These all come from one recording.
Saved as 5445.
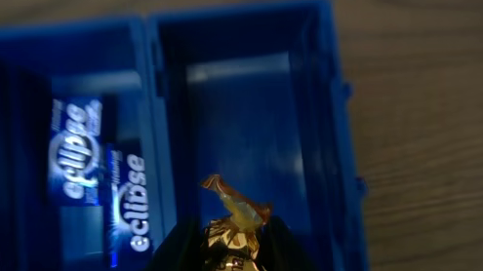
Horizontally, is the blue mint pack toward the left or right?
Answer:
Left.
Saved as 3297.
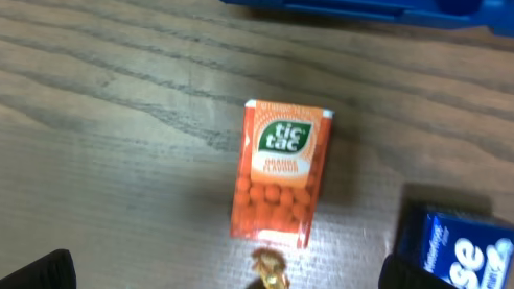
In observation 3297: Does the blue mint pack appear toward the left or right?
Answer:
Right.
